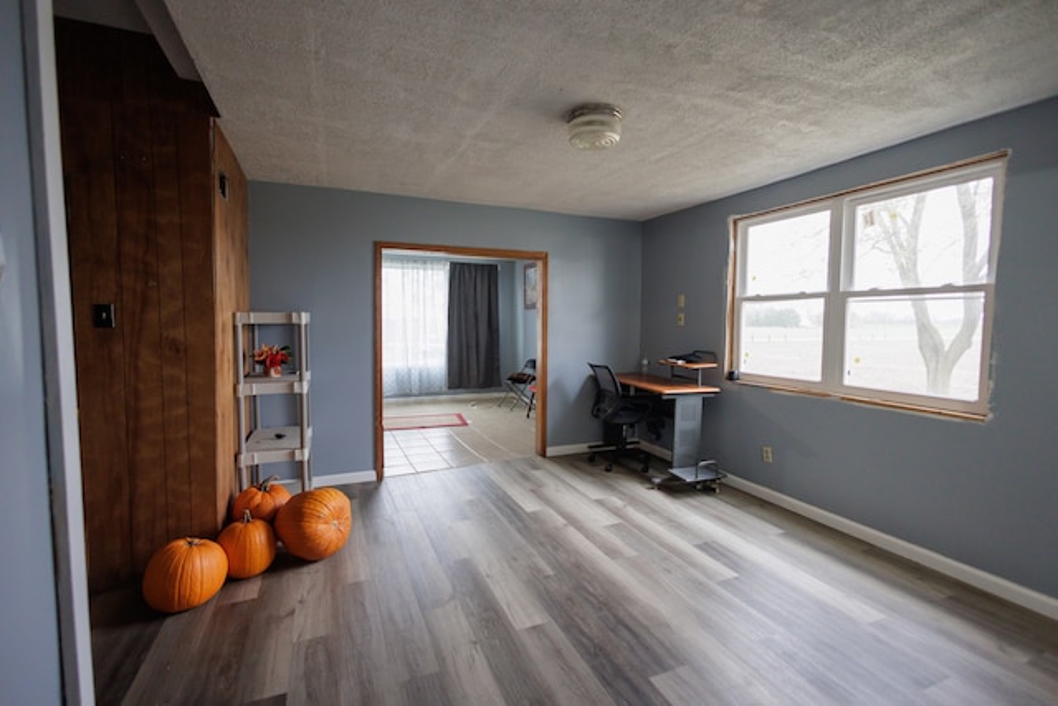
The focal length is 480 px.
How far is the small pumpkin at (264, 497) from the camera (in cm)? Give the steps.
Endpoints: (234, 499), (289, 499)
Physical size: about 30.7 cm
Apparent size = 289 - 234 = 55 px
Depth = focal length * physical size / apparent size = 480 * 30.7 / 55 = 267.9 cm
